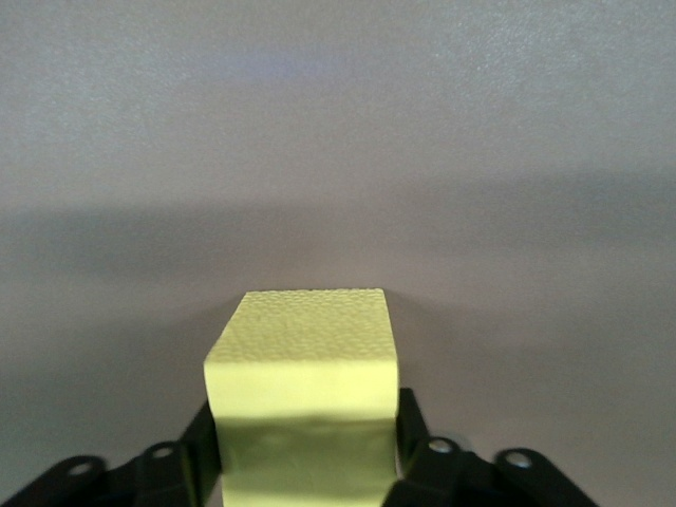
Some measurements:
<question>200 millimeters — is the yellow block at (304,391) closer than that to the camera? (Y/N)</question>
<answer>Y</answer>
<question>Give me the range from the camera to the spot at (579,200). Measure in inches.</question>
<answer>6.4 inches</answer>
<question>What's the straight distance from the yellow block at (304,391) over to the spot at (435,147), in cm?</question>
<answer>10.2 centimeters</answer>
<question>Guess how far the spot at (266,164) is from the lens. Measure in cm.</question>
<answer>16.1 centimeters</answer>
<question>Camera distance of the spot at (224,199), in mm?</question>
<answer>166 millimeters</answer>
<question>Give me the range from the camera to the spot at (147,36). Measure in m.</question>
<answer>0.149 meters</answer>
